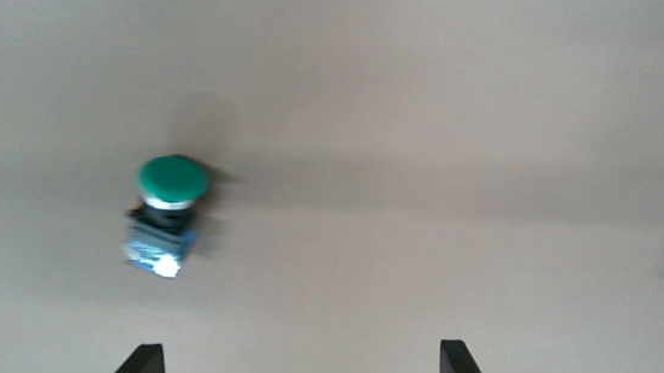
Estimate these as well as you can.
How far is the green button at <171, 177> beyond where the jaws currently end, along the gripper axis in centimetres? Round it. 12 centimetres.
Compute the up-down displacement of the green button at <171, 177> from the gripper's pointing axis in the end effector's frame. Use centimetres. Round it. 5 centimetres up.
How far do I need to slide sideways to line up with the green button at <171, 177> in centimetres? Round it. 9 centimetres to the left.
